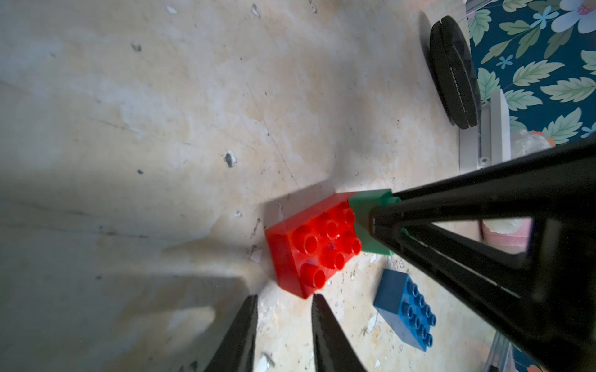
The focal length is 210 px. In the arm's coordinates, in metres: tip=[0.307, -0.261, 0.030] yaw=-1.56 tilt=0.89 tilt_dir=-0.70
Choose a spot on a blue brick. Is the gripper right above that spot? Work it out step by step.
Blue brick: at (400, 301)
Spot straight below the gripper: (269, 295)
Offset right in the picture ~ 0.106 m
Offset up in the picture ~ -0.019 m
Picture right, in the arm's axes = (cos(yaw), sin(yaw)) = (cos(-1.56), sin(-1.56)) = (0.011, -1.000)
Picture up, in the arm's axes = (-sin(yaw), cos(yaw)) = (1.000, 0.011)
Move = offset right * picture right + offset up * picture up = 0.106 * (0.011, -1.000) + (-0.019) * (1.000, 0.011) = (-0.018, -0.106) m
Target = tip + move = (0.307, -0.261) + (-0.018, -0.106) = (0.289, -0.367) m
Length of the move = sqrt((-0.018)**2 + (-0.106)**2) = 0.108 m
Lined up (within 0.02 m)? 0.108 >= 0.02, so no
